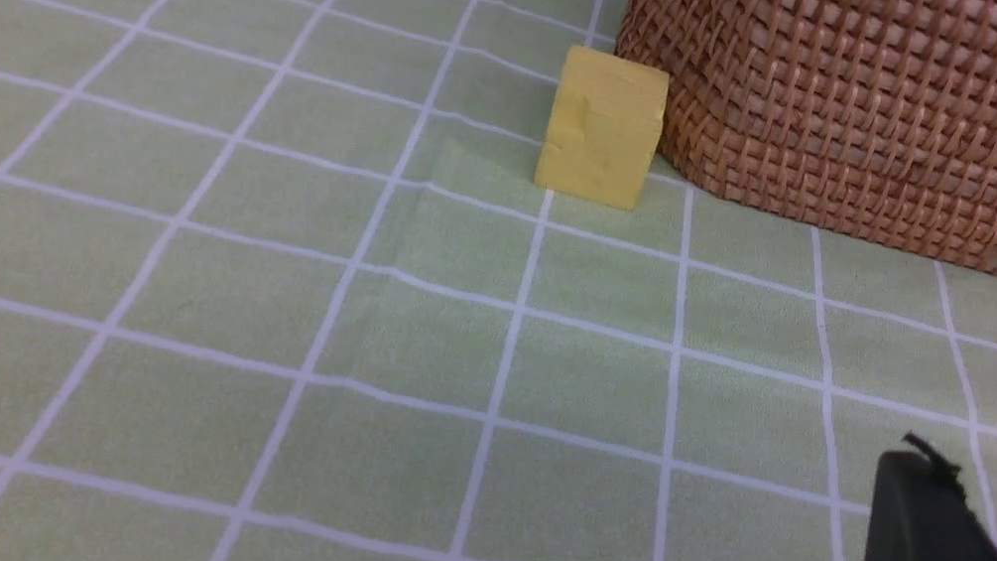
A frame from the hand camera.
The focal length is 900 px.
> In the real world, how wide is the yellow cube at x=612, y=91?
1.3 in
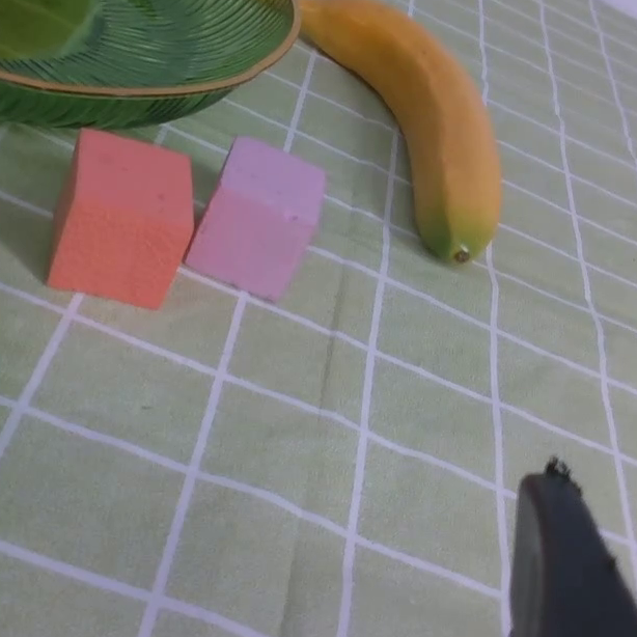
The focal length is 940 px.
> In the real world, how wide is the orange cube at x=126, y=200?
1.5 in
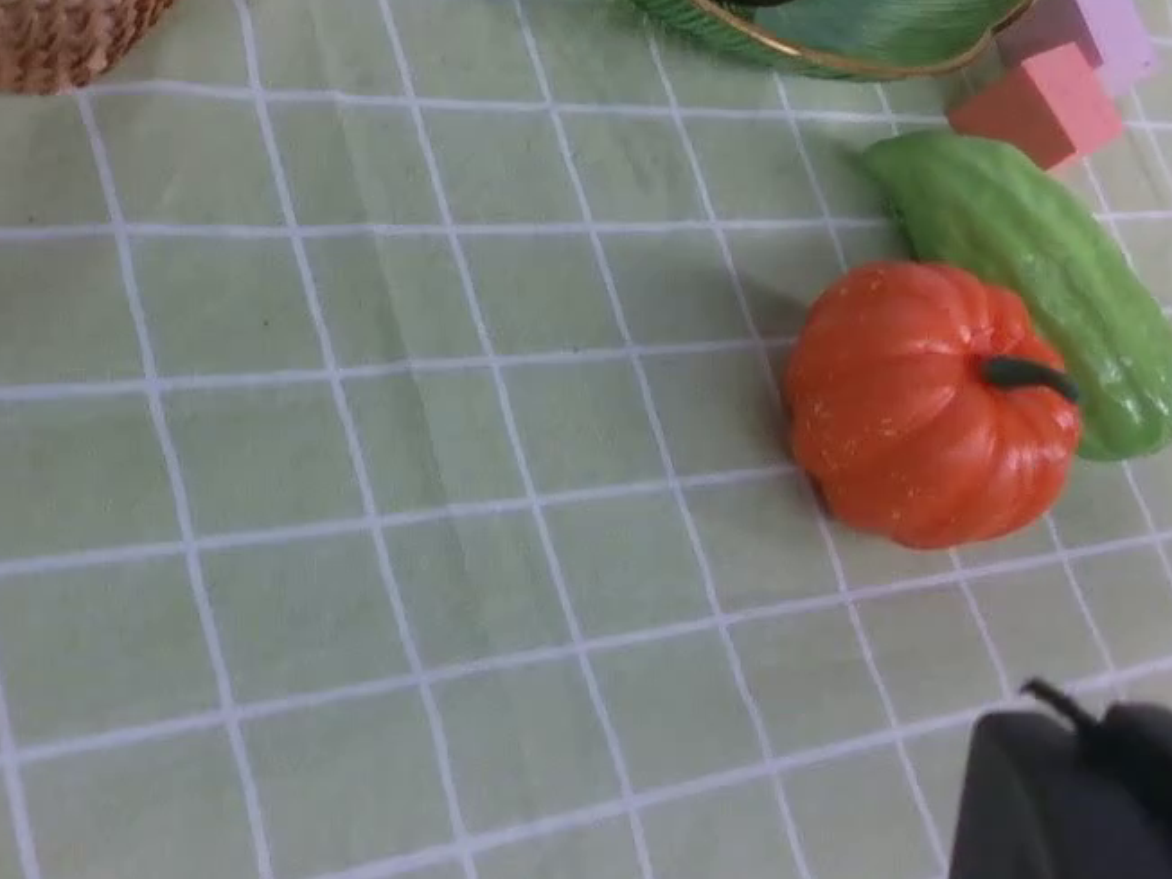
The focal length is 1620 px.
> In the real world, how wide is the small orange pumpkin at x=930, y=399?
3.1 in
